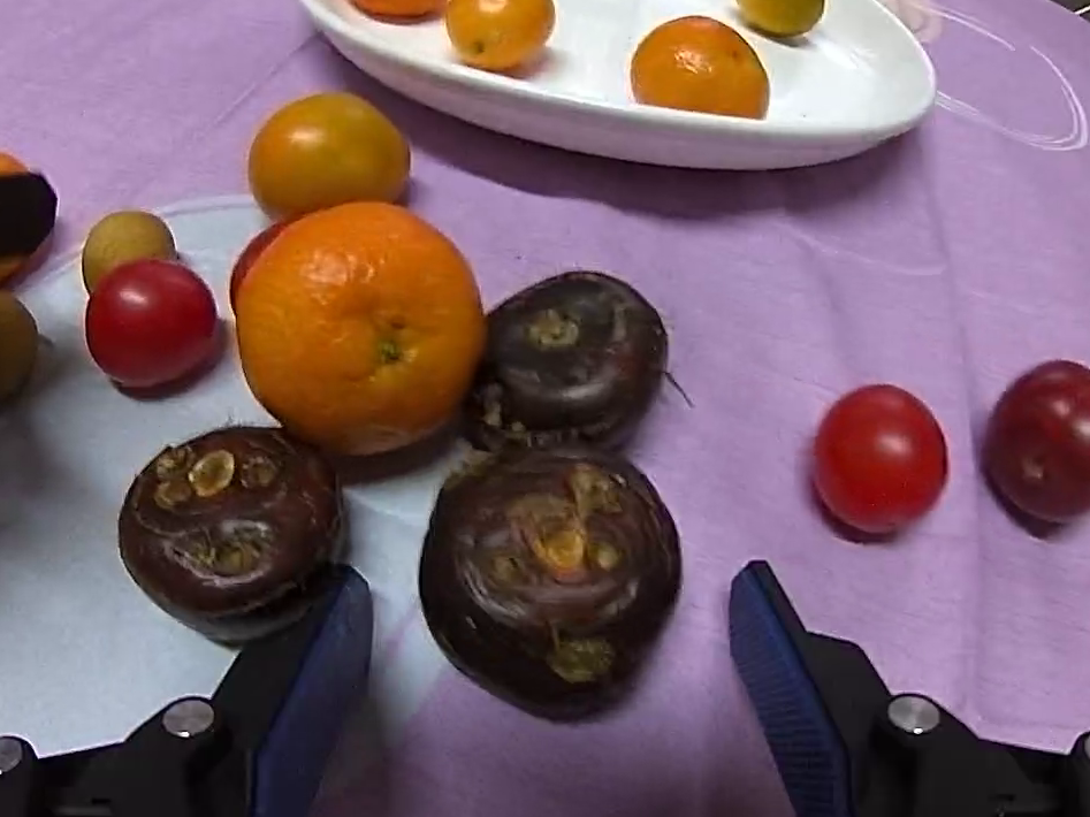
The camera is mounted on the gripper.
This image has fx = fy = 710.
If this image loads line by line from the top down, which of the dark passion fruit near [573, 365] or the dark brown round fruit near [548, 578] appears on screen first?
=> The dark passion fruit
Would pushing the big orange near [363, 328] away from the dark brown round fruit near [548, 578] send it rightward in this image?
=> No
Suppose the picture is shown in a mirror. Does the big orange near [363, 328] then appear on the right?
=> Yes
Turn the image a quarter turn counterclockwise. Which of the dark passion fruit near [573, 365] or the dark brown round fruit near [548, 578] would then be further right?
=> The dark brown round fruit
